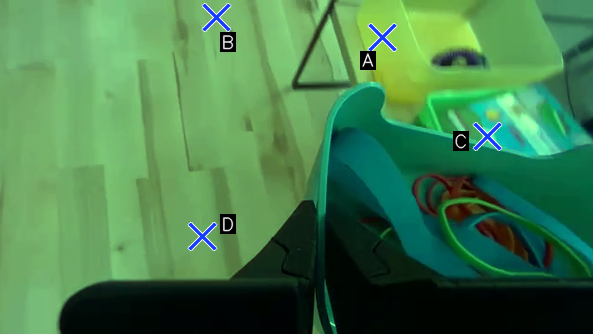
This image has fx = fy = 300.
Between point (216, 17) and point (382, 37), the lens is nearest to point (382, 37).
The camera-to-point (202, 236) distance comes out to 34.8 cm.
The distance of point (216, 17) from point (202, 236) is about 31.0 cm.
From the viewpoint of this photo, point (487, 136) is 25.1 cm away.
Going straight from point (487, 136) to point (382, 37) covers 12.7 cm.
